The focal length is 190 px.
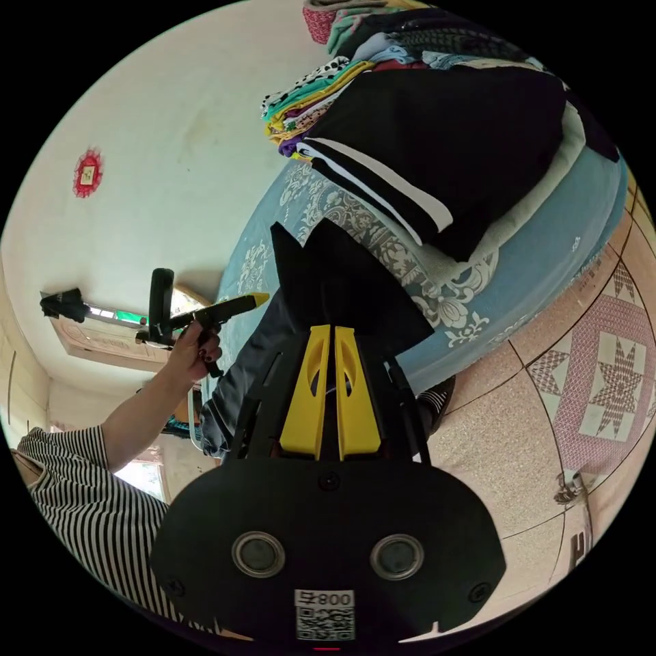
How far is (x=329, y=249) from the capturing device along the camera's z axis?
1.125 ft

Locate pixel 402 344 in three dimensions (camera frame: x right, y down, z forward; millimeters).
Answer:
(99, 14, 252)

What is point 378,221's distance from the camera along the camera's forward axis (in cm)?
30.9

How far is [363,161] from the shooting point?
0.175 metres

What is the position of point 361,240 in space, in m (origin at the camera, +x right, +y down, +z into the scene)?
(0.057, -0.174, 0.334)

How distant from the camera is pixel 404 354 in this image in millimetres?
279

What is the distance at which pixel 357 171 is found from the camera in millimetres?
180

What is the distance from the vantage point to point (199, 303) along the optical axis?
4.094ft

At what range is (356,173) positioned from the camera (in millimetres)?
181

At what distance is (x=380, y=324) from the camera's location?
265 mm

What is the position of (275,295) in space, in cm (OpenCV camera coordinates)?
(-15.7, -10.8, 52.7)

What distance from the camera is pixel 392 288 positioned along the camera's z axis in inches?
10.12
